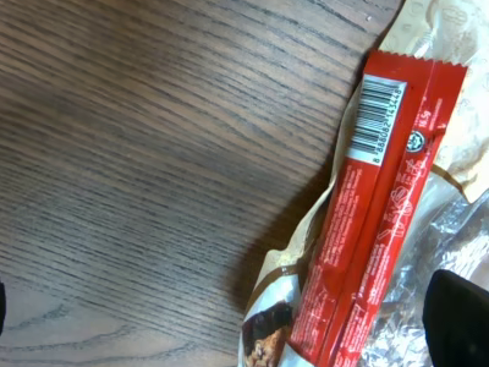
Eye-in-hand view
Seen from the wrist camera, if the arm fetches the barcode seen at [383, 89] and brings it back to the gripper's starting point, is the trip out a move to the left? no
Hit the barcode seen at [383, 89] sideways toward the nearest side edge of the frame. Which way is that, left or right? right
